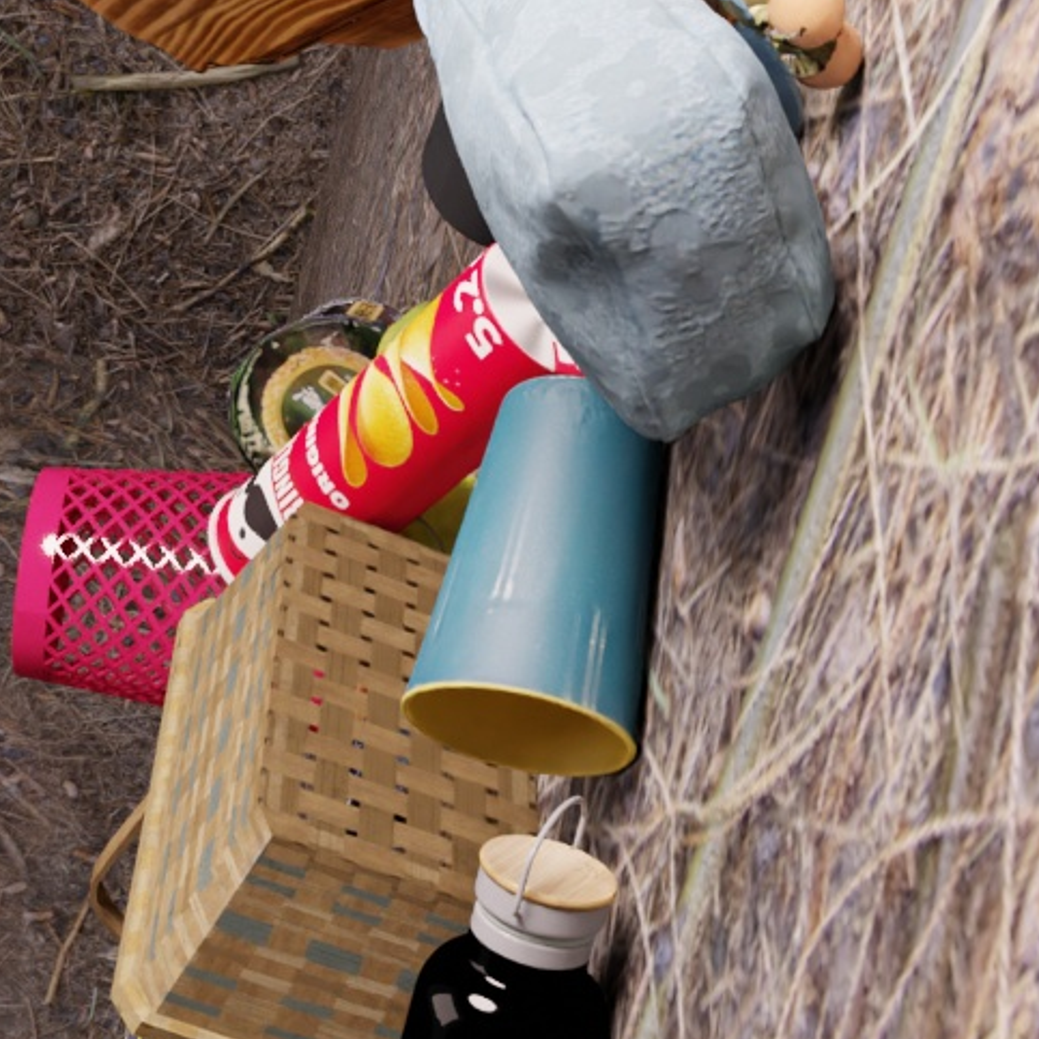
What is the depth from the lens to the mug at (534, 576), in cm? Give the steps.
Edges: (584, 378), (465, 755)
Physical size across the view: about 13.4 cm
Size in the image = sqrt((584 - 465)^2 + (755 - 378)^2) = 395 px
Focal length: about 1970 px
Depth = focal length * physical size / size in the image = 1970 * 13.4 / 395 = 66.8 cm
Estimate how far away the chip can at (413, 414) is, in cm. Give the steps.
Edges: (515, 273), (218, 576)
Physical size across the view: about 18.9 cm
Size in the image = sqrt((515 - 218)^2 + (576 - 273)^2) = 424 px
Depth = focal length * physical size / size in the image = 1970 * 18.9 / 424 = 87.8 cm
